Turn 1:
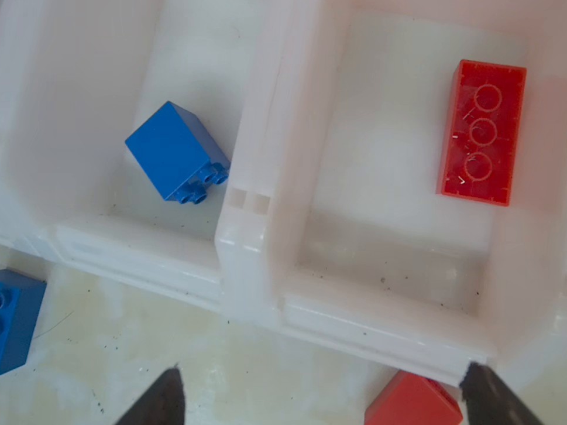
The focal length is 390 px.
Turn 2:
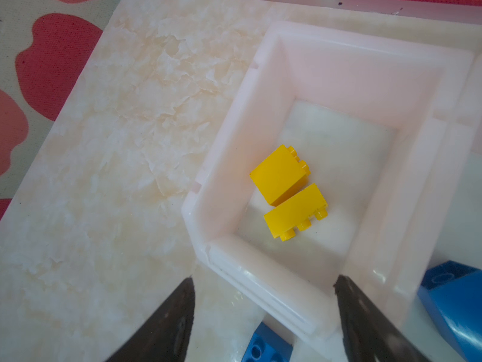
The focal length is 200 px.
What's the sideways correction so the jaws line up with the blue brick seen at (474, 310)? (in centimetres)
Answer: 12.0cm right
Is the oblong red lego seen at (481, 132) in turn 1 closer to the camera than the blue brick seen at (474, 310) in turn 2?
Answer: no
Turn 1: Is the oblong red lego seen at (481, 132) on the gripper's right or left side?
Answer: right
